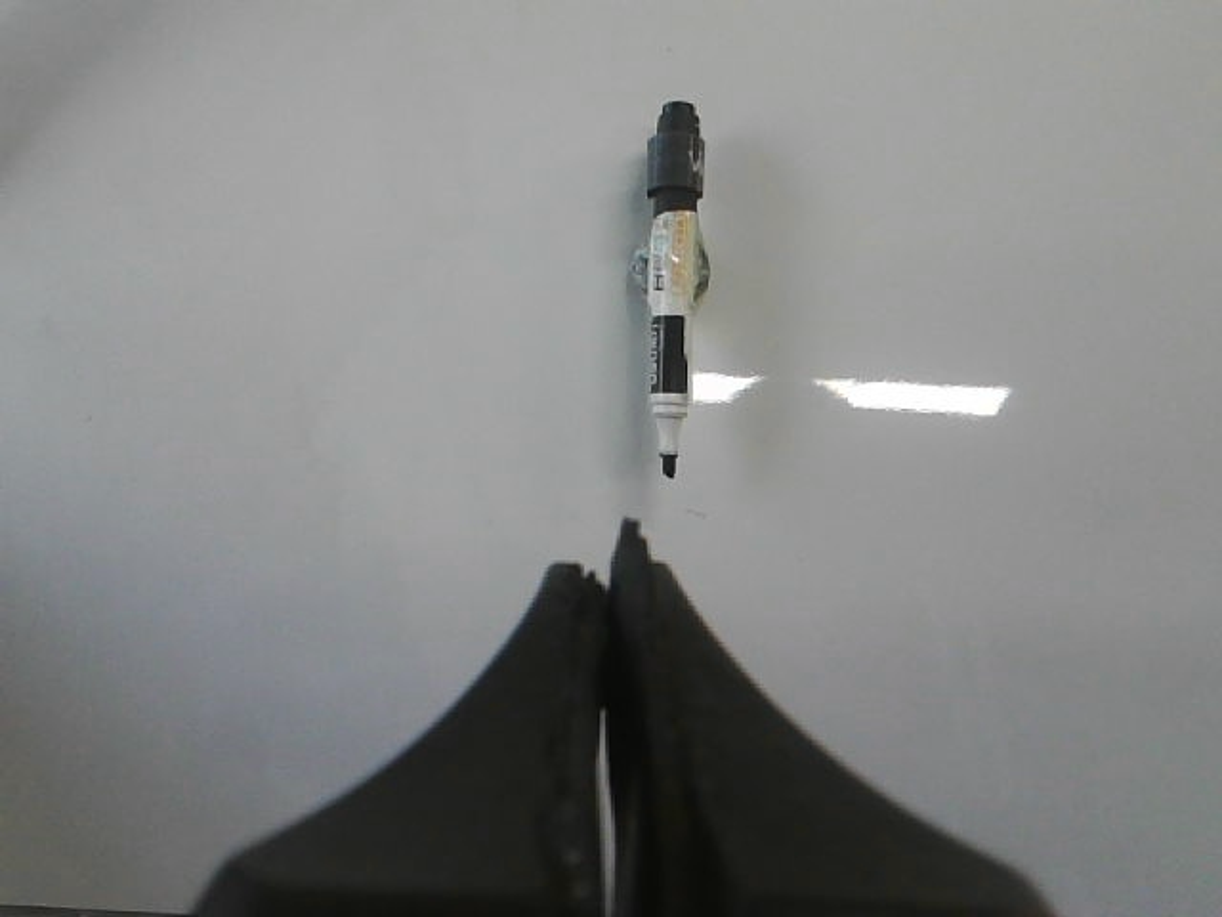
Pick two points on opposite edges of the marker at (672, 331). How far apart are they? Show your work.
Actual span ≈ 13.9 cm
Edges: (670, 476), (676, 102)
Span in the image = √((676 - 670)² + (476 - 102)²) = 374 px
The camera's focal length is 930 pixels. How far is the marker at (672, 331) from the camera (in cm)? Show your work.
Depth = focal length · actual span / span in the image = 930 · 13.9 / 374 = 34.6 cm
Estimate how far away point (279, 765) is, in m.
0.356
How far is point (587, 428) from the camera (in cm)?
36.3
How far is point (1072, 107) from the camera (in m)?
0.369
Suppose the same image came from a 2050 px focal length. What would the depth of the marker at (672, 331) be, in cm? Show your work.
Depth = focal length · actual span / span in the image = 2050 · 13.9 / 374 = 76.2 cm
